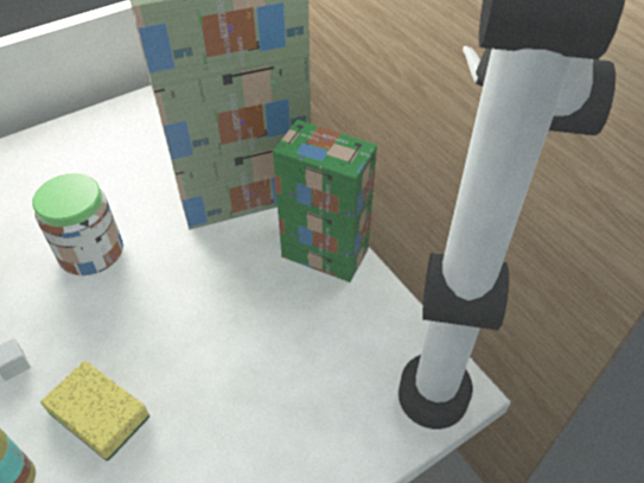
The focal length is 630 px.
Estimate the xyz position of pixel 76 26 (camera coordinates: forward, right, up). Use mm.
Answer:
(936, -360, 315)

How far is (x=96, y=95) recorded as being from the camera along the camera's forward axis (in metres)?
1.028

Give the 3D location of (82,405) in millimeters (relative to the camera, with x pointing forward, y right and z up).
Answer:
(652, -245, -167)

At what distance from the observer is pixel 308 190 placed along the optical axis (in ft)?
2.264

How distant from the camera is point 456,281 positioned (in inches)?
19.46

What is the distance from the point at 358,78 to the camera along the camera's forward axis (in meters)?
1.038

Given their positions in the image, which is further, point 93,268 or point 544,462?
point 544,462

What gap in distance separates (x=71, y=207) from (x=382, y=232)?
2.064ft

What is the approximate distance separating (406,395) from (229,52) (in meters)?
0.402

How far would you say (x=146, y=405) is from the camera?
0.681 meters

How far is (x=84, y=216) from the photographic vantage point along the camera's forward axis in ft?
2.367

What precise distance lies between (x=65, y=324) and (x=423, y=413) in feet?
1.392

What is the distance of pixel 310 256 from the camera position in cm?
78.0

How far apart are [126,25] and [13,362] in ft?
1.791

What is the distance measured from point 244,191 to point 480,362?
0.545 meters

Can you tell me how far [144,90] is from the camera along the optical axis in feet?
3.383

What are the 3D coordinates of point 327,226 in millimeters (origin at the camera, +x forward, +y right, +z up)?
(720, 7, 18)

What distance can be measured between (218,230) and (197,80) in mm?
227

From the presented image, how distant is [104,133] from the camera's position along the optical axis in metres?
0.964
